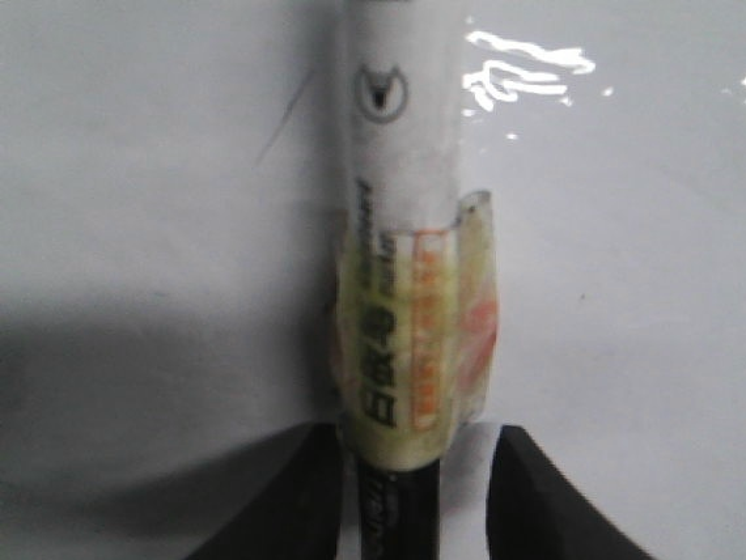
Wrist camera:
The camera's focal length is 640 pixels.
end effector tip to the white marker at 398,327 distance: 4 centimeters.
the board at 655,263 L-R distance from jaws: Right by 5 centimeters.
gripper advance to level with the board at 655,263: 2 centimeters.
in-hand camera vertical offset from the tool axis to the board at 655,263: Up by 3 centimeters.
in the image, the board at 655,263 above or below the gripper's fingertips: Above.
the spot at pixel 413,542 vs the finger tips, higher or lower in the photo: Lower.
